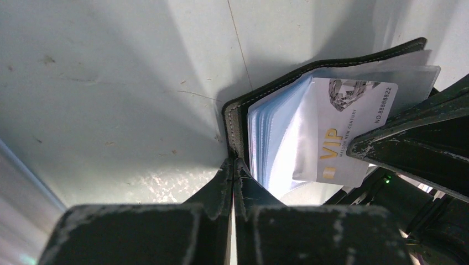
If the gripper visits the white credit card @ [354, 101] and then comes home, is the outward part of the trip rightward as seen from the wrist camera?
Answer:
yes
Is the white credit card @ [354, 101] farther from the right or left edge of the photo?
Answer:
left
